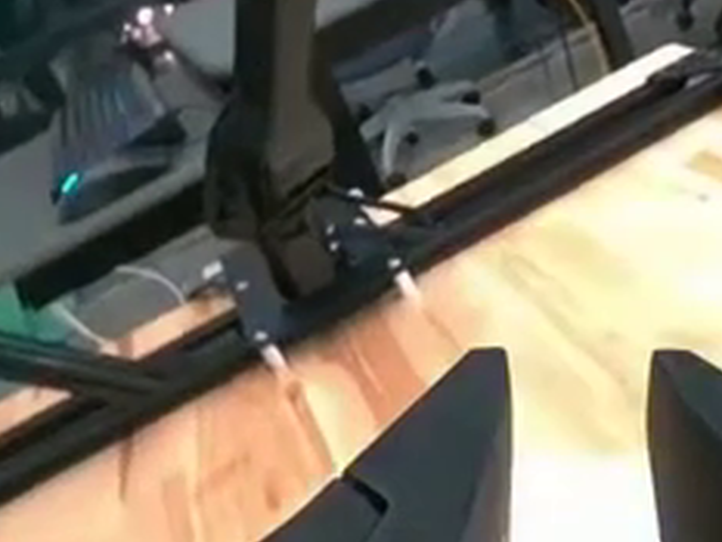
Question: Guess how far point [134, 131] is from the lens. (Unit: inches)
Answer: 46.3 in.

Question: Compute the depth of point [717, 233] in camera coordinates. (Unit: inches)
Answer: 24.1 in.

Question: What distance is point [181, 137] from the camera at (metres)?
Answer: 1.139 m.

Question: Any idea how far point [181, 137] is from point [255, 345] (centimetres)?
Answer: 46.7 cm.

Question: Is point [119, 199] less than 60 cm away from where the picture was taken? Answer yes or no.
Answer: No.

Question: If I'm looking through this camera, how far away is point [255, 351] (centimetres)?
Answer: 73.9 cm.

